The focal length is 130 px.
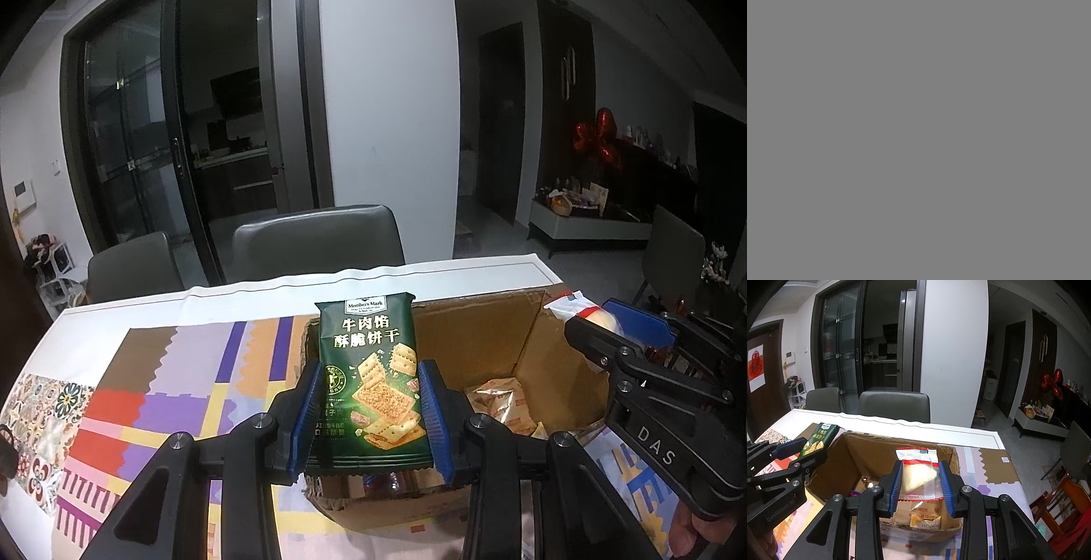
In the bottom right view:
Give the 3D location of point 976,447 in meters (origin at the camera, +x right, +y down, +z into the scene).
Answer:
(0.210, 0.074, 0.466)

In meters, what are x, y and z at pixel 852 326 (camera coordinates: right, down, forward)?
(-0.817, -1.203, 1.073)

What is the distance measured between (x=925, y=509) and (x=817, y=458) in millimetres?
218

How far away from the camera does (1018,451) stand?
151.7 cm

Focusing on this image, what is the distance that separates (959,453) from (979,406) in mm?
2663

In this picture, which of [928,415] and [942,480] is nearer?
[942,480]

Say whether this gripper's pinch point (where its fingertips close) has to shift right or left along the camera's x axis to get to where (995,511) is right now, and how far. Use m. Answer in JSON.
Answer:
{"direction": "right", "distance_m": 0.043}

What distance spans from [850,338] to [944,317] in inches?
43.54

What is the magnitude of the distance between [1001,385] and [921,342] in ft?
8.446

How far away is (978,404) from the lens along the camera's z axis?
2.855 meters

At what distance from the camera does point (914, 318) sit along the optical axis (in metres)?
0.965

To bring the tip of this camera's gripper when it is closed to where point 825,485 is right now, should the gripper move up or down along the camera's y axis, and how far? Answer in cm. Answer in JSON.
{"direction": "down", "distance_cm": 7.1}

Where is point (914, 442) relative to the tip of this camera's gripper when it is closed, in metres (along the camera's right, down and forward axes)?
(-0.013, -0.011, 0.110)

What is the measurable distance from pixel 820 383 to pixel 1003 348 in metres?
3.835

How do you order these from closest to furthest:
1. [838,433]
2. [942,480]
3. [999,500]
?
1. [999,500]
2. [942,480]
3. [838,433]

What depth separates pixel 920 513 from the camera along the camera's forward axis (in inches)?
9.02

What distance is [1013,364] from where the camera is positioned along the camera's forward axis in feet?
6.792

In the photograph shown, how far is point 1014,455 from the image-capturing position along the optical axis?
1.462 meters

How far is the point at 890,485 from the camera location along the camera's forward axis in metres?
0.078

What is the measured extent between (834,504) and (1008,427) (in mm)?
2597

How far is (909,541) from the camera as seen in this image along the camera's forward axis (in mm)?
199

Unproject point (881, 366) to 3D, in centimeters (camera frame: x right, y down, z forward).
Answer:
(-100.5, -158.9, 303.9)

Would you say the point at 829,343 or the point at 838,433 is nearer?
the point at 838,433

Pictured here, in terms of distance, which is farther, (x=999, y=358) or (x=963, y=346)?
(x=999, y=358)

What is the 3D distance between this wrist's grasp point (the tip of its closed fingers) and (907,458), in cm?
1.6

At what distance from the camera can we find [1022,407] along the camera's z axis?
1765 millimetres

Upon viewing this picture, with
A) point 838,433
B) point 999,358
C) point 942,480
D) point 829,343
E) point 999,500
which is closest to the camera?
point 999,500
